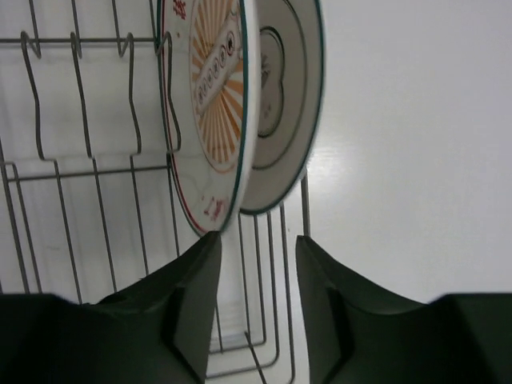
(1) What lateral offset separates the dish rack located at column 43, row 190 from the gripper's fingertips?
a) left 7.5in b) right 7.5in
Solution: a)
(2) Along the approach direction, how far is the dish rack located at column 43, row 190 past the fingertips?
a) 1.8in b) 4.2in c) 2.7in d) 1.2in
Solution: b)
